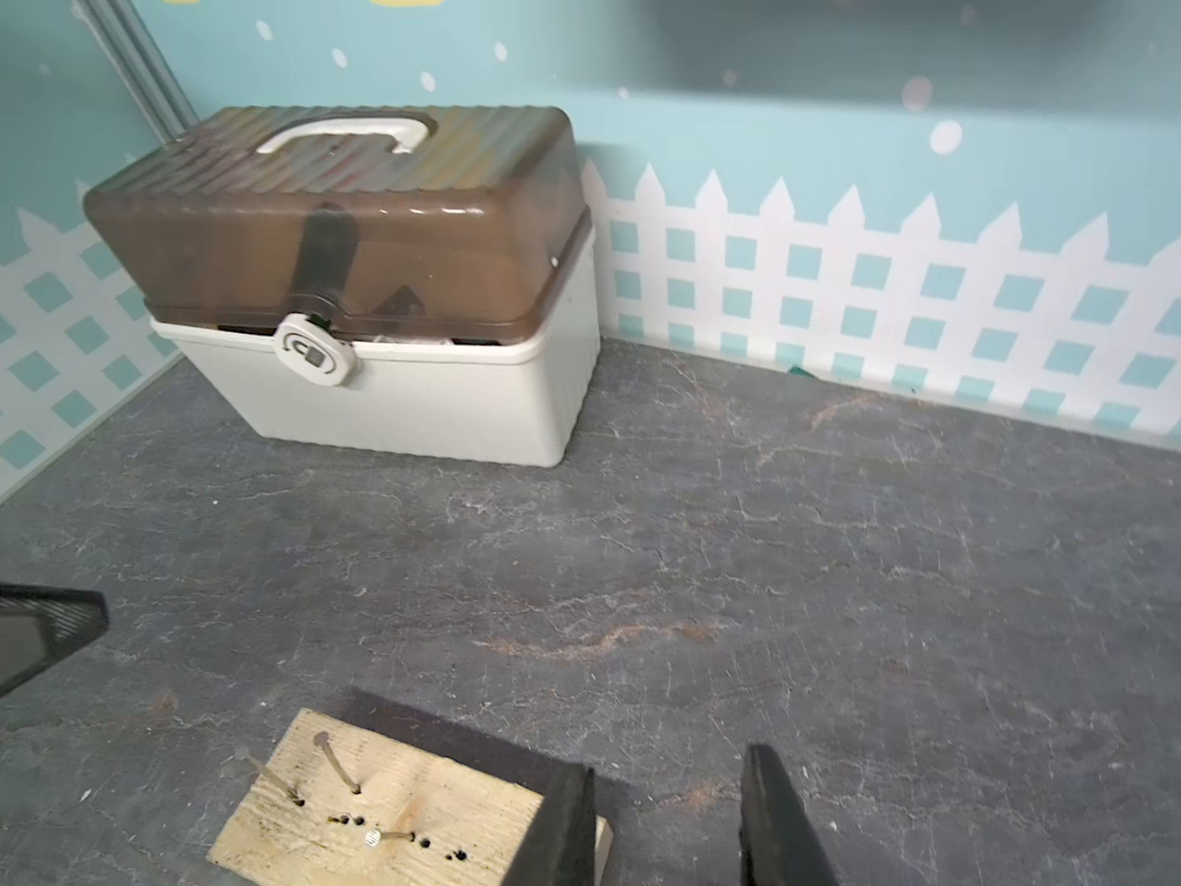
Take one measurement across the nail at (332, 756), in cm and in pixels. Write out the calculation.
Physical span ≈ 4.1 cm
Opposite edges: (318, 733), (354, 794)
Span in pixels = √((354 - 318)² + (794 - 733)²) = 71 px
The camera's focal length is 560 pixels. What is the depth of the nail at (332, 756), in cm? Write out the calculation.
Depth = focal length × physical span / span in pixels = 560 × 4.1 / 71 = 32.3 cm
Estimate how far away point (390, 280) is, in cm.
38.1
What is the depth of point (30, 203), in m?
0.555
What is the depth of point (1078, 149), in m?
0.400
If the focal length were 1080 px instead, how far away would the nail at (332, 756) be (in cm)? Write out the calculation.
Depth = focal length × physical span / span in pixels = 1080 × 4.1 / 71 = 62.4 cm
